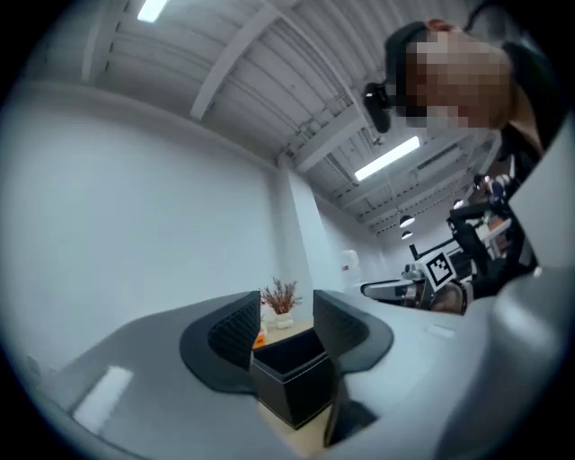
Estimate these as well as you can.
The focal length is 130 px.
which nearer the surface at 249,332 vs the surface at 287,127 - The surface at 249,332
depth reading for the surface at 183,255 - 0.793 meters
lens-to-surface at 332,179 distance - 2.731 meters
the surface at 404,171 depth (from camera) - 2.275 meters
the surface at 232,330 depth value - 0.064 meters
dist the surface at 404,171 to the surface at 387,288 - 3.430 meters
